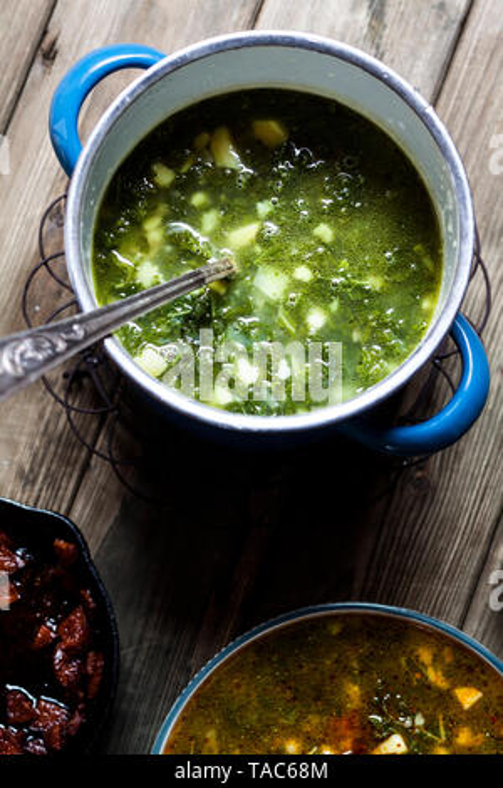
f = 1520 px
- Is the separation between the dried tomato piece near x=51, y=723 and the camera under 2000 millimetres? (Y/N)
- Y
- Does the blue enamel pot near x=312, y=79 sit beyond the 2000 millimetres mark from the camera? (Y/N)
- N
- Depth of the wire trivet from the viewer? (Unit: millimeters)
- Somewhere near 853 millimetres.
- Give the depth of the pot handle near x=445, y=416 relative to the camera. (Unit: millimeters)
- That's 743 millimetres.
